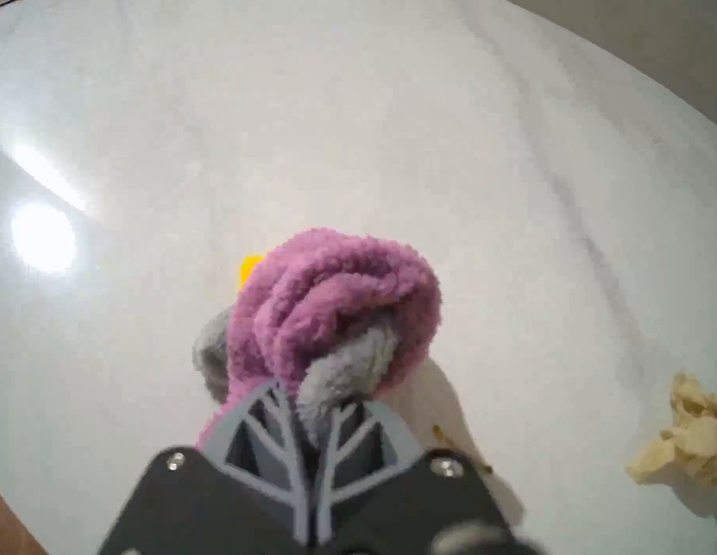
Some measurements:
The distance from the camera to the cloth @ <331, 295> is 96 mm.
Given pixel <307, 287> and pixel <244, 129>, the farther one from the lens is pixel <244, 129>.
From where the picture was taken, pixel <189, 391> is about 135 mm away.
Pixel <90, 57> has a depth from the camera of 254 mm.
The additional distance from the camera to pixel <92, 329>, beyond pixel <252, 301>, is 30 mm.
Between pixel <116, 110> and the cloth @ <331, 295>, the distance is 225 mm.
